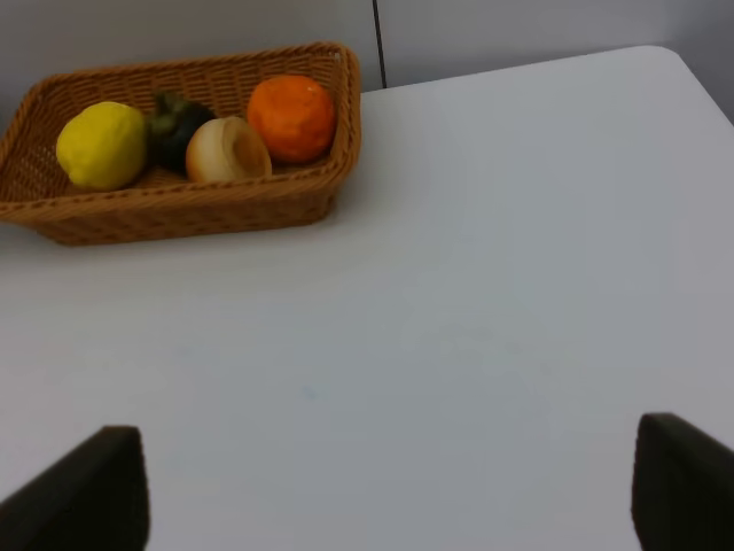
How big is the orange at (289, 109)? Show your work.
Actual size: about 7.4 cm
Edges: (270, 79), (319, 155)
Size in pixels = sqrt((319 - 270)^2 + (155 - 79)^2) = 90 px
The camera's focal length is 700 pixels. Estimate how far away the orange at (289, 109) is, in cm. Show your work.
Depth = focal length * actual size / size in pixels = 700 * 7.4 / 90 = 57.6 cm
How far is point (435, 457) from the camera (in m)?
0.412
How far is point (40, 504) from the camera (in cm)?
9.1
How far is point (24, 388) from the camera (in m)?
0.474
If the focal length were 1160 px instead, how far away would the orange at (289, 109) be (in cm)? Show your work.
Depth = focal length * actual size / size in pixels = 1160 * 7.4 / 90 = 95.4 cm
